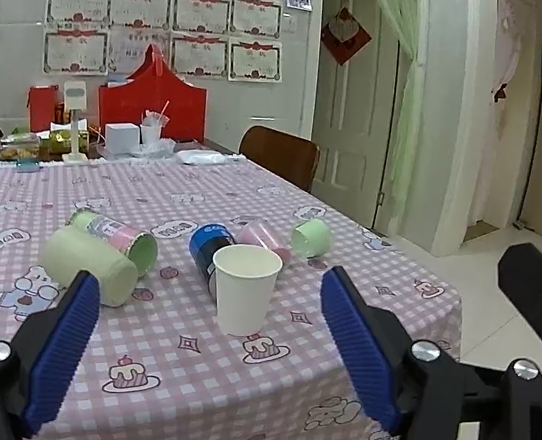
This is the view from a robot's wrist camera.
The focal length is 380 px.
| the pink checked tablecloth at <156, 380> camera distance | 33 centimeters |
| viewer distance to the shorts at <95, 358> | not in this picture |
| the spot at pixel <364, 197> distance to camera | 271 centimeters |
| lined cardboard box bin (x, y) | no lined cardboard box bin in view |
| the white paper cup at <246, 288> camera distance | 38 centimeters |
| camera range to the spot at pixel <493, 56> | 203 centimeters |
